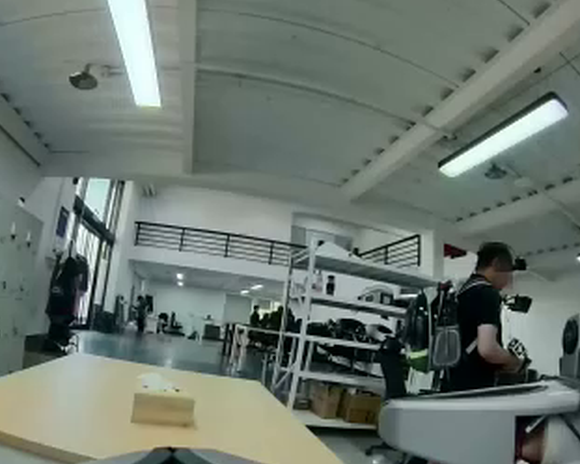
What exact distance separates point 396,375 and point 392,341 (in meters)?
0.326

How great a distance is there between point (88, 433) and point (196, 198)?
515.7 centimetres

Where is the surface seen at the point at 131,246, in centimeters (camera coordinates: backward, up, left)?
(-457.4, -15.7, 278.5)

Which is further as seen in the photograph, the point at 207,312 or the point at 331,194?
the point at 207,312

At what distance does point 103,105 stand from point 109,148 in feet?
2.498

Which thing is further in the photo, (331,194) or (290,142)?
(331,194)

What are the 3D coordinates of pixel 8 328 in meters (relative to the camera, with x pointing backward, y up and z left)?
(-1.527, -0.725, 2.404)

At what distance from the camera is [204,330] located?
493.6 centimetres

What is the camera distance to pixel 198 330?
4.898m

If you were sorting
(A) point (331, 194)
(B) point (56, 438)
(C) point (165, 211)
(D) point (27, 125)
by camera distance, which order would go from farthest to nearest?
(C) point (165, 211) → (A) point (331, 194) → (D) point (27, 125) → (B) point (56, 438)

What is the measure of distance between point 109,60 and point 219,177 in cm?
171.3

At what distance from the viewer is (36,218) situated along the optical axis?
202.4 cm

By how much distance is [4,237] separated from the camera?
5.050 ft

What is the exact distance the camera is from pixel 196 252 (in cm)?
497.5

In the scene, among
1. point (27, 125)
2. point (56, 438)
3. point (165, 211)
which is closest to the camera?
point (56, 438)

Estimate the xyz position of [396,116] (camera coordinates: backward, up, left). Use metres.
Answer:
(-2.515, 0.961, -0.906)

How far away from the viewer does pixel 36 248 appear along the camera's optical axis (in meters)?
2.039

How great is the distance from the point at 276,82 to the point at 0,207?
236.2cm

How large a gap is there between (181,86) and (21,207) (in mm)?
1719

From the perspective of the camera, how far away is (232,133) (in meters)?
2.787

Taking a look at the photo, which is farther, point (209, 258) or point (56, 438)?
point (209, 258)

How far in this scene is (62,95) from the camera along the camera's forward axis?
1945 millimetres

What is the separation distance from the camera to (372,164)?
125.88 inches
